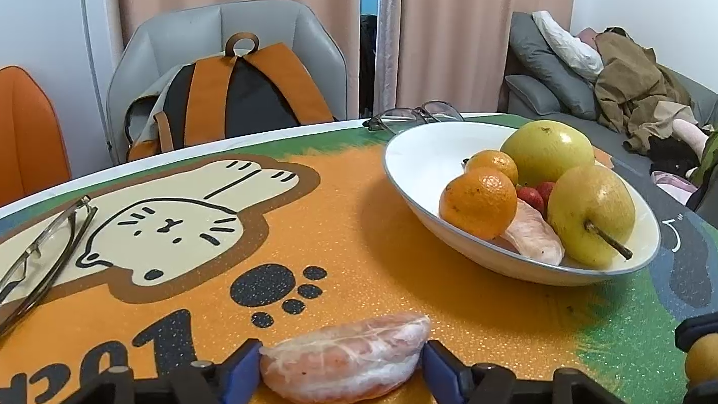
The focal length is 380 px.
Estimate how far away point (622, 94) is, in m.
1.427
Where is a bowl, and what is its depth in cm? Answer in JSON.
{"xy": [419, 158], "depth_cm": 27.1}
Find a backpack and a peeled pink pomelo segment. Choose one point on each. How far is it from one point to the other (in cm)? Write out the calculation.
Backpack: at (236, 93), depth ≈ 57.2 cm
Peeled pink pomelo segment: at (347, 361), depth ≈ 13.8 cm
Difference across the image ≈ 36.1 cm
Depth difference = 57.2 - 13.8 = 43.4 cm
Total distance = sqrt(difference across the image^2 + depth difference^2) = sqrt(36.1^2 + 43.4^2) = 56.5 cm
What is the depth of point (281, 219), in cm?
25.2
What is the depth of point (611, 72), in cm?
143.2
